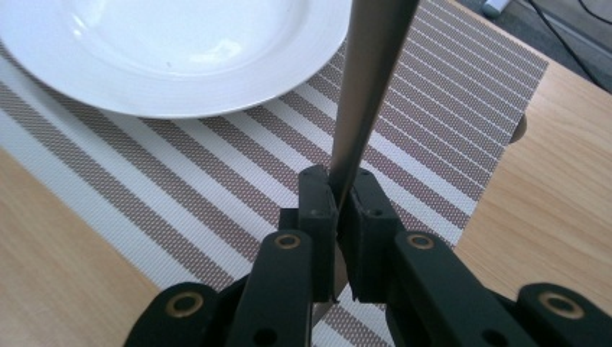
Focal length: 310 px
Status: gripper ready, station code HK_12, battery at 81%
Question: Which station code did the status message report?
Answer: HK_12

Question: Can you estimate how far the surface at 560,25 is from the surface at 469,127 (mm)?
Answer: 1533 mm

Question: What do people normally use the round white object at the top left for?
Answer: Serving food

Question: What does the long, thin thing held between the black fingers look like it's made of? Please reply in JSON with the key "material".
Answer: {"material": "metal"}

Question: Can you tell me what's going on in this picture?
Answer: A black gripper holds a long, thin, shiny object over a striped placemat with a white plate on it, on a light wood-look table.

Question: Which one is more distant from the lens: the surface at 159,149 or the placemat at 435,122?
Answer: the placemat at 435,122

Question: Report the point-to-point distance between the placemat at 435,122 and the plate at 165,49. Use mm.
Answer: 186 mm

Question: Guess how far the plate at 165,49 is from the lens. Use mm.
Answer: 202 mm

